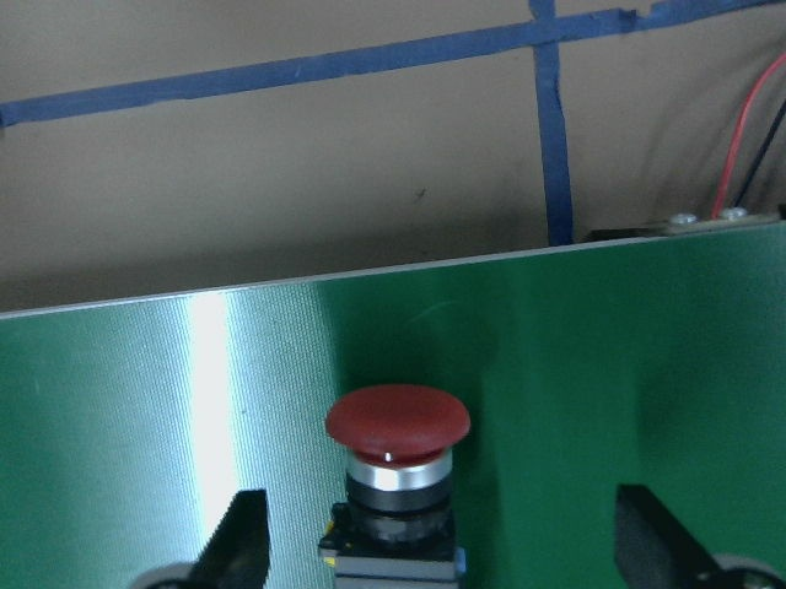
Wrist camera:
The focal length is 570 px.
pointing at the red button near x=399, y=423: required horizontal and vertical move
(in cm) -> Lining the jaws up with the red button near x=399, y=423 requires a translation of 1.1 cm left and 2.3 cm up.
